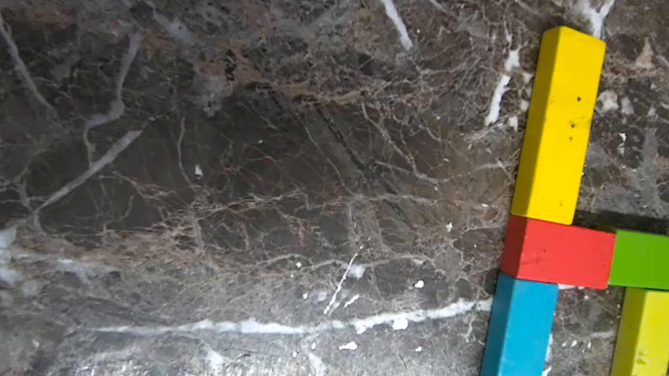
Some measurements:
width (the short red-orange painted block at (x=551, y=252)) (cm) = 3
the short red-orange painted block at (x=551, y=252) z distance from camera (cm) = 21
